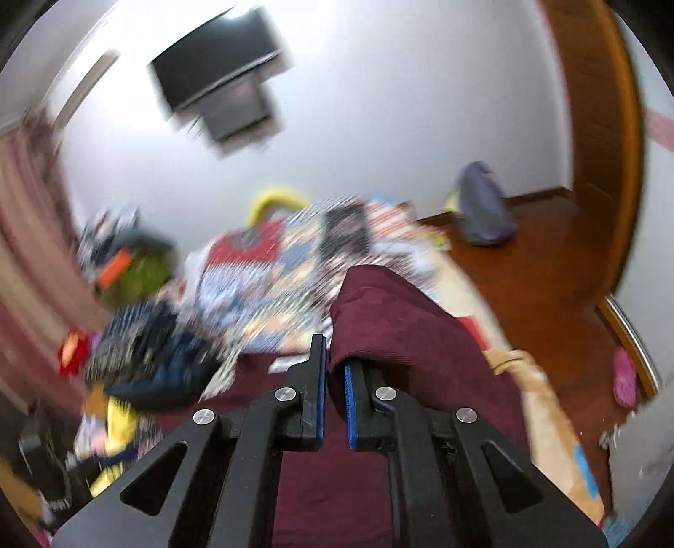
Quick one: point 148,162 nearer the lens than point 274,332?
no

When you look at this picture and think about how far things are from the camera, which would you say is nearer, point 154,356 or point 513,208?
point 154,356

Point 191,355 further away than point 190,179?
no

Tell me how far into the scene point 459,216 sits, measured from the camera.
approximately 1.32 m

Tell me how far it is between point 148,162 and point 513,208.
approximately 2.48 m

